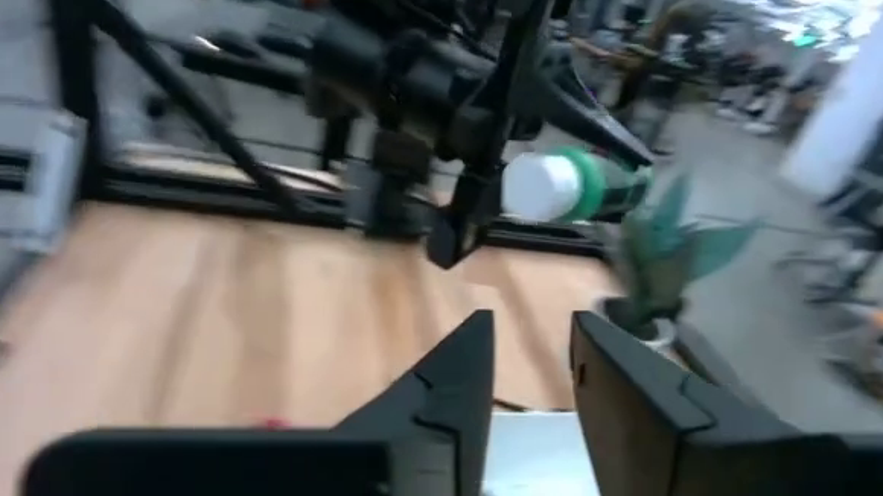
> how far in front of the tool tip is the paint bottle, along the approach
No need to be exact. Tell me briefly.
142 millimeters or so.
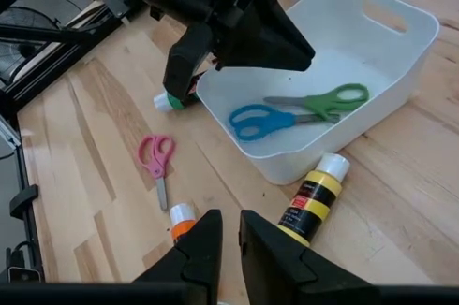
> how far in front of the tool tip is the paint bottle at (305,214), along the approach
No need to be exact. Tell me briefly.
146 millimeters or so.
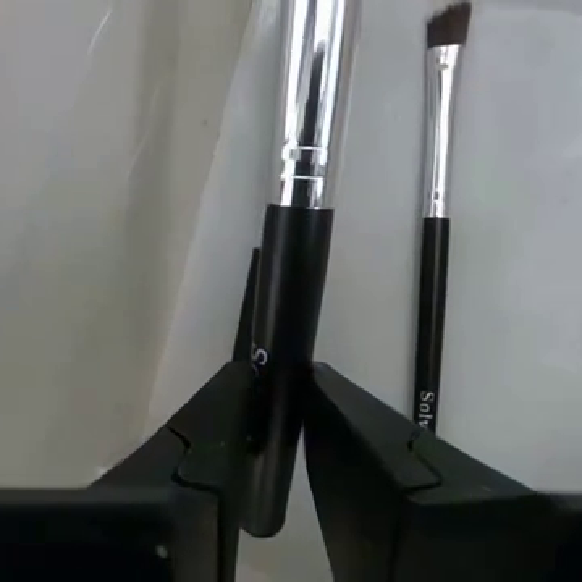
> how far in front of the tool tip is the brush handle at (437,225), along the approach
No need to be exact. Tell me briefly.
26 millimeters or so.
